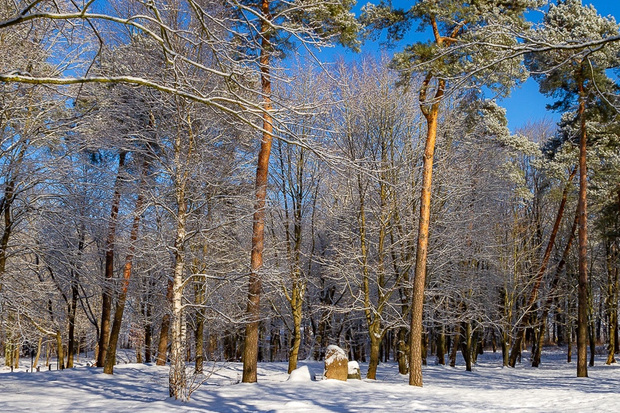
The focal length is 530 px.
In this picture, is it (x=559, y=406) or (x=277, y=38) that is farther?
(x=277, y=38)

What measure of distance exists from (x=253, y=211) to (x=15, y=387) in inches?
218

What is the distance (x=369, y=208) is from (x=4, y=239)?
9.91 metres

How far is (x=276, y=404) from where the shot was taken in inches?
343

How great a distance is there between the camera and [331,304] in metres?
25.7

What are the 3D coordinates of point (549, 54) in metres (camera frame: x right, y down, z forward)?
(2.00, -1.27, 4.22)

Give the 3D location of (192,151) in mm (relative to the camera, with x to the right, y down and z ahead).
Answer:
(-2294, -1091, 10572)

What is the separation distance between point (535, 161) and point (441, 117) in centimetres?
421

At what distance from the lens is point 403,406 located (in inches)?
341

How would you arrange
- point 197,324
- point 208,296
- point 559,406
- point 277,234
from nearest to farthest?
1. point 559,406
2. point 208,296
3. point 197,324
4. point 277,234

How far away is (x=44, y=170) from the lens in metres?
10.4

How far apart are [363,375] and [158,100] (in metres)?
12.4

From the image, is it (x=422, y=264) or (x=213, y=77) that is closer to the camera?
(x=213, y=77)

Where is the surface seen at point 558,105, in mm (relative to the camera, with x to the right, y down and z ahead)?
(8774, -3547, 17948)

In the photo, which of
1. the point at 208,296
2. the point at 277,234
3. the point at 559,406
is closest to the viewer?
the point at 559,406

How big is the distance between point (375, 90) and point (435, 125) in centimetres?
652

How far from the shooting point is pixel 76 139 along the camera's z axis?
41.6 ft

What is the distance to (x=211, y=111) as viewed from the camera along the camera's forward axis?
34.0 ft

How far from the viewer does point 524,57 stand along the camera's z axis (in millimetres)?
14575

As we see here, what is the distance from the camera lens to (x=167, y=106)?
9936 millimetres

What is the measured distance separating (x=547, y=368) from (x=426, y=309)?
25.2 ft

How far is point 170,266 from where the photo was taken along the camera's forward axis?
485 inches
